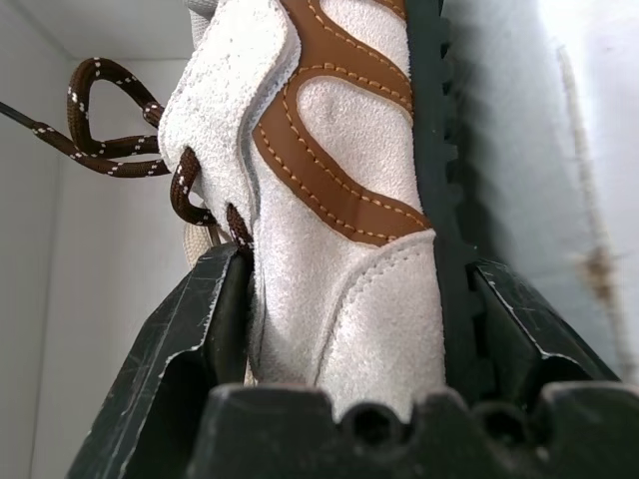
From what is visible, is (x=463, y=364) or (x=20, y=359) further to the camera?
(x=20, y=359)

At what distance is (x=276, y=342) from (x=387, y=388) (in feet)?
0.075

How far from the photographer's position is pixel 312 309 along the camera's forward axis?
0.253 ft

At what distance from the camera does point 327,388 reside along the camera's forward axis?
0.075 m

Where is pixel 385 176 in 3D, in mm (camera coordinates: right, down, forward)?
(16, -13, 88)

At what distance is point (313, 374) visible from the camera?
0.250 ft

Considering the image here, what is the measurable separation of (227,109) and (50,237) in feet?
0.571

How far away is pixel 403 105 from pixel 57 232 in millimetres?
196

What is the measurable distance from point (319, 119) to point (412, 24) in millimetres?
39

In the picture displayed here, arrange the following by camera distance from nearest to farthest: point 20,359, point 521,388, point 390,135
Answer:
point 521,388 → point 390,135 → point 20,359

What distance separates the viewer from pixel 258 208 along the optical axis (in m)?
0.083

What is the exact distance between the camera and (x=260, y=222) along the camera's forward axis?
0.272ft

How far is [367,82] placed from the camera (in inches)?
3.62

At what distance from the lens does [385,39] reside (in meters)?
0.096

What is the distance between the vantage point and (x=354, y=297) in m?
0.077

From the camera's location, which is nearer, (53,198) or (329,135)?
(329,135)

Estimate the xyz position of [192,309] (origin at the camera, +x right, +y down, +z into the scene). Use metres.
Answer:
(-0.022, 0.013, 0.069)

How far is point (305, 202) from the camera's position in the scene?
8.1 cm

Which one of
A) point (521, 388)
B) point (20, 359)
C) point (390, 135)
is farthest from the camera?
point (20, 359)

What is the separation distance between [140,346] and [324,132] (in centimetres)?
5.6

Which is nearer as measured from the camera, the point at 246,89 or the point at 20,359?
the point at 246,89

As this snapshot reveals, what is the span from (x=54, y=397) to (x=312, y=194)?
0.608 ft

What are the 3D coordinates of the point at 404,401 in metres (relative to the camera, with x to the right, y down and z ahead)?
(0.016, 0.030, 0.071)
